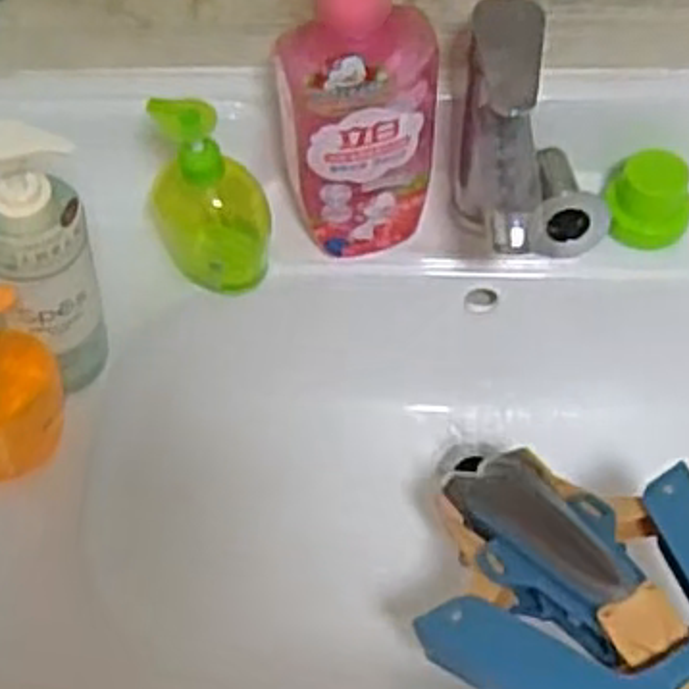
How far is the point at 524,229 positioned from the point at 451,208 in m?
0.16

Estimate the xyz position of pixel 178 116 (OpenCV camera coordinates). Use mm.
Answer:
(-104, -142, 677)

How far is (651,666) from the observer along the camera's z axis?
23.42 inches

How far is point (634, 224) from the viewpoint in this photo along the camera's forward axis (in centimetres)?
80.2

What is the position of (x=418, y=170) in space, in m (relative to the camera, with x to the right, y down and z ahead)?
(0.050, -0.119, 0.755)

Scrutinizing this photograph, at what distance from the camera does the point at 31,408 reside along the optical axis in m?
0.71

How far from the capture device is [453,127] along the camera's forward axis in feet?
2.63

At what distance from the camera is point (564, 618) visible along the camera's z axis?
26.19 inches

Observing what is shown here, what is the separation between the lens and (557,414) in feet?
2.92

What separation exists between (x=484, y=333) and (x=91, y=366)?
1.027ft

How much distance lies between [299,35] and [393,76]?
0.217ft

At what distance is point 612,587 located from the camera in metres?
0.62

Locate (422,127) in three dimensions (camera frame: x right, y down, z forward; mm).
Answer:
(51, -142, 725)

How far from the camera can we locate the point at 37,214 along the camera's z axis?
0.62 metres

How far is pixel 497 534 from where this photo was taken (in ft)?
2.32
